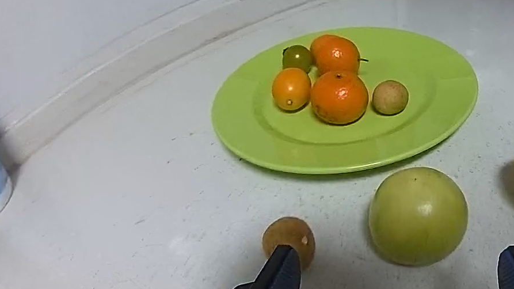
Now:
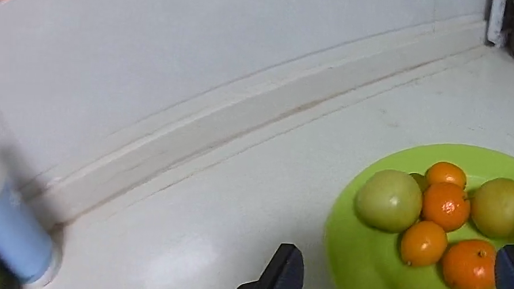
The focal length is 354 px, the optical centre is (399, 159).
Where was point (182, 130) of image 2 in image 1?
[118, 64]
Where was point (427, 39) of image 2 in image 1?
out of view
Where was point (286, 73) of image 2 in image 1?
[205, 8]
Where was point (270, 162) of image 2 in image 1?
[189, 75]
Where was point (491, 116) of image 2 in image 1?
[391, 15]
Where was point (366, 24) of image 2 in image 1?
out of view
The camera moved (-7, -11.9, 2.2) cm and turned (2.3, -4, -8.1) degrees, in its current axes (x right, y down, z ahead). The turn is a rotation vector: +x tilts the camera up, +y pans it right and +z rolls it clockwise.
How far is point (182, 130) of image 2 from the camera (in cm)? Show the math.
In image 1: (118, 64)
Lens distortion: too large to triangulate
Estimated depth ~ 33.1 cm
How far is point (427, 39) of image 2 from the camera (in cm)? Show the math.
In image 1: out of view, so can't triangulate
Estimated depth ~ 52.0 cm
